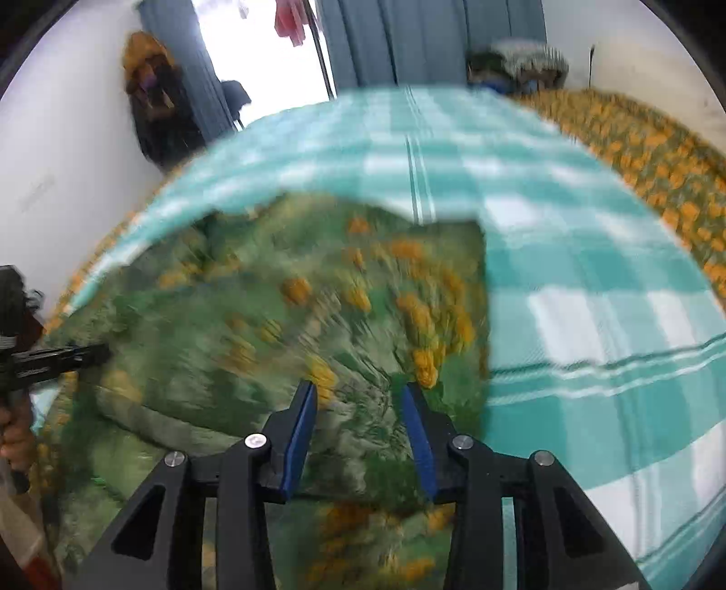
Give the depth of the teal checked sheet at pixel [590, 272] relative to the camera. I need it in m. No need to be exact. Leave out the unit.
0.22
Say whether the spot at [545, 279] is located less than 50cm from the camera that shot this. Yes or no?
yes
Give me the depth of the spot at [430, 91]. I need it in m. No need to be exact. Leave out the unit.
1.03
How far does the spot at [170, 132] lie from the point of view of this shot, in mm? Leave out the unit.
1554
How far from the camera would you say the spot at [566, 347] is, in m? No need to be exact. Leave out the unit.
0.18
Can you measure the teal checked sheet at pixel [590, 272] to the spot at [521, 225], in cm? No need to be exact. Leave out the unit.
10
